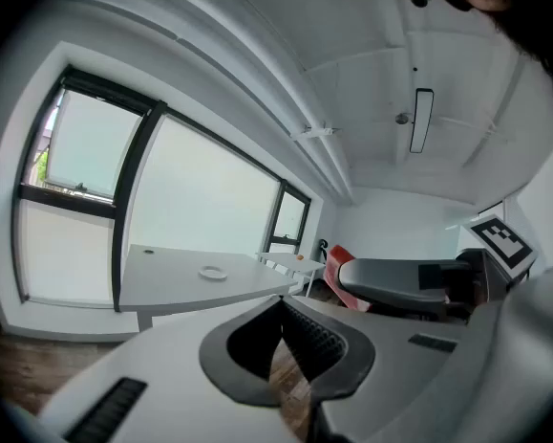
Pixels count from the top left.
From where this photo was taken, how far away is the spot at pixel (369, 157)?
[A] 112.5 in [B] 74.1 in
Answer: [A]
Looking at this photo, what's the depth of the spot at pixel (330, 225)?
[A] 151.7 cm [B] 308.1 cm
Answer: [B]
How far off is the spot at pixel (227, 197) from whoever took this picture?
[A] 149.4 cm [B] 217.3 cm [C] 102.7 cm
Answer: [A]
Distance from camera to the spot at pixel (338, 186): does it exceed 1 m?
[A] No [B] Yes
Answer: [B]
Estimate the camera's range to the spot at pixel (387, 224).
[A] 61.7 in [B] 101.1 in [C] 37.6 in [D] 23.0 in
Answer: [B]
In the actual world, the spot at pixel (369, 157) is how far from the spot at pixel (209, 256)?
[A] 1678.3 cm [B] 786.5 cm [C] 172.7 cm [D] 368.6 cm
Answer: [D]
